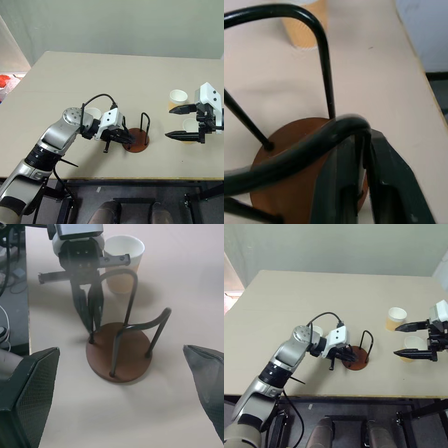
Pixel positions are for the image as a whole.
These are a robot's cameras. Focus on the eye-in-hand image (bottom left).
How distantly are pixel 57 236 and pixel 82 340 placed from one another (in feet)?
0.500

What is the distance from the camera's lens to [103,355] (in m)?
0.277

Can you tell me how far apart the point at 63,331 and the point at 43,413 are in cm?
23.6

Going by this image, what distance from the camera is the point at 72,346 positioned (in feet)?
0.941

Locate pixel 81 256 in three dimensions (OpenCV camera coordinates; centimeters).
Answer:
(-3.4, -8.9, 20.4)

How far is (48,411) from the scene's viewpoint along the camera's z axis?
0.080 meters

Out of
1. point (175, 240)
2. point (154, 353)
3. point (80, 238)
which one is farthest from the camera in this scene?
point (175, 240)

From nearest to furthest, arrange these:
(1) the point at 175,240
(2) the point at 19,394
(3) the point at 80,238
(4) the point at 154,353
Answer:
(2) the point at 19,394 → (3) the point at 80,238 → (4) the point at 154,353 → (1) the point at 175,240

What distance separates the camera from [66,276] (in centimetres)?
21.9

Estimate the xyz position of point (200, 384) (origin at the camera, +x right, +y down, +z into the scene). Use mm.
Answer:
(41, 23, 87)

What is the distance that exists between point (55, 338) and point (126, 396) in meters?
0.142

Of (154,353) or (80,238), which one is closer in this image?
(80,238)

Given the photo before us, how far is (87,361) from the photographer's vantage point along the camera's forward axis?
0.903ft

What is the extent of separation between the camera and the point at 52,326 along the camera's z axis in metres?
0.306

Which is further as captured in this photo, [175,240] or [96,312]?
[175,240]

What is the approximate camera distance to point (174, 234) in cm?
50.0

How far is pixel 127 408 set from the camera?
24.4cm

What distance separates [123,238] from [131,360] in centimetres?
22.7

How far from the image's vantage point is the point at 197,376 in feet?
0.292

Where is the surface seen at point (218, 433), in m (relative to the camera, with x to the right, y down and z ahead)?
(0.044, 0.040, 0.076)

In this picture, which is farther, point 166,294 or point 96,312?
point 166,294

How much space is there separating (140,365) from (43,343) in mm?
155

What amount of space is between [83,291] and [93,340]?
0.087 metres
